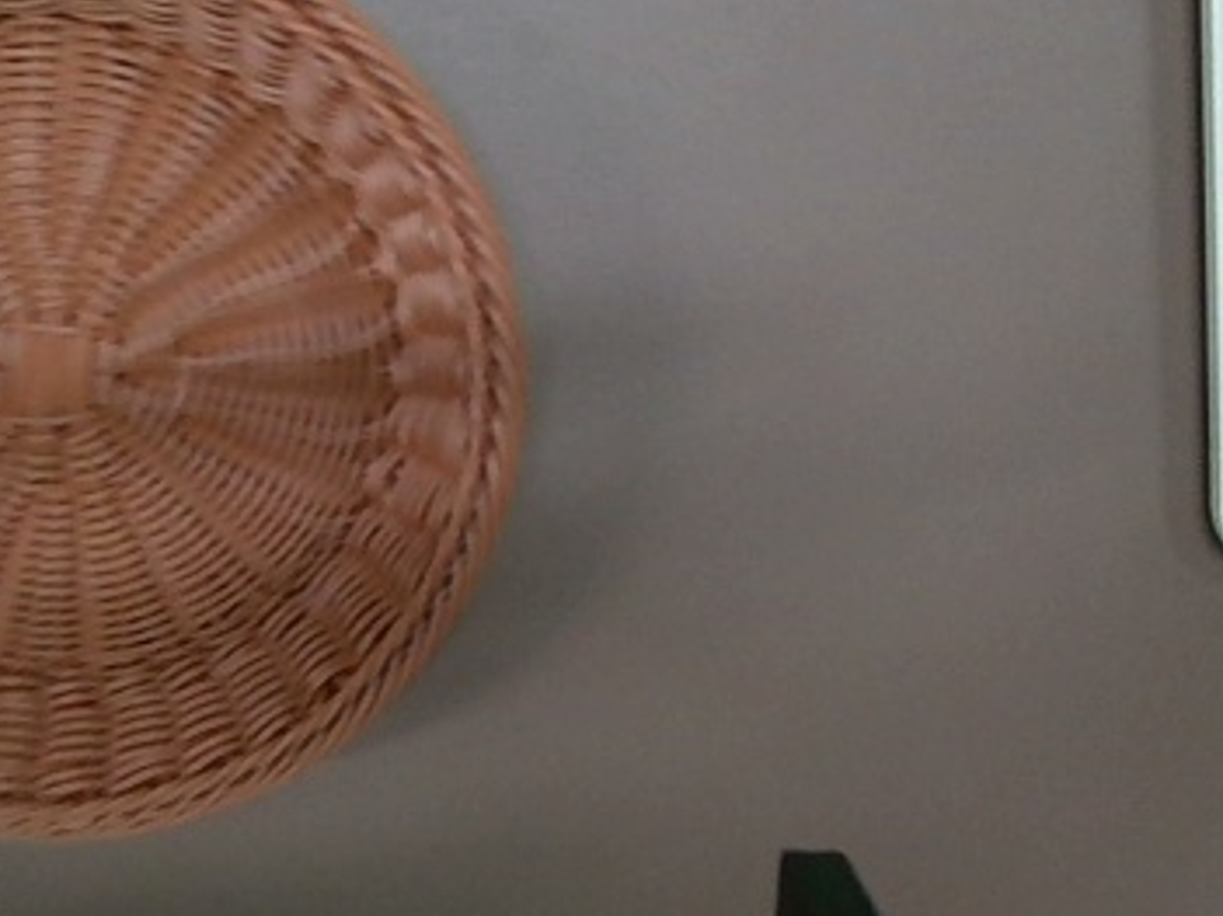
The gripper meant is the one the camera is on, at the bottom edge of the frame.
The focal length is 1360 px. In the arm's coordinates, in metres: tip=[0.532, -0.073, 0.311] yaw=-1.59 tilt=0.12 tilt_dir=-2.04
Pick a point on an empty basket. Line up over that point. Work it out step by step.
Empty basket: pixel (22, 356)
Spot straight below the gripper: (351, 404)
Error right in the image ≈ -0.106 m
Error up in the image ≈ 0.020 m
Image right, in the arm's axes = (cos(yaw), sin(yaw)) = (cos(-1.59), sin(-1.59)) = (-0.019, -1.000)
Image up, in the arm's axes = (-sin(yaw), cos(yaw)) = (1.000, -0.019)
Move = error right × image right + error up × image up = -0.106 × (-0.019, -1.000) + 0.020 × (1.000, -0.019) = (0.022, 0.106) m
Goal = tip + move = (0.532, -0.073) + (0.022, 0.106) = (0.554, 0.033) m
Distance to move = √(0.022² + 0.106²) = 0.108 m
Lined up already (within 0.02 m)? 0.108 ≥ 0.02, so no
